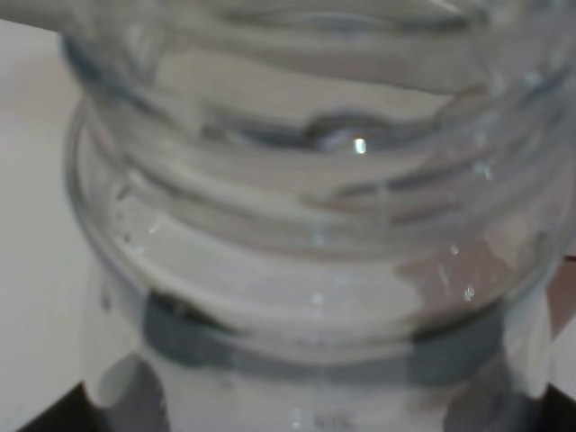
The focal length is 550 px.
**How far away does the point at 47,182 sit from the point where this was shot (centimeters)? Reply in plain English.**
Looking through the camera, the point at 47,182 is about 33.6 cm away.

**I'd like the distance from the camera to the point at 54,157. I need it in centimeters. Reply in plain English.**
The point at 54,157 sits 34.9 cm from the camera.

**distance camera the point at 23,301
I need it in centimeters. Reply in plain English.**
The point at 23,301 lies at roughly 28.4 cm from the camera.

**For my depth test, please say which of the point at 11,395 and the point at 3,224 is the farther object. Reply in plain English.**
Between the point at 11,395 and the point at 3,224, the one lying at greater depth is the point at 3,224.

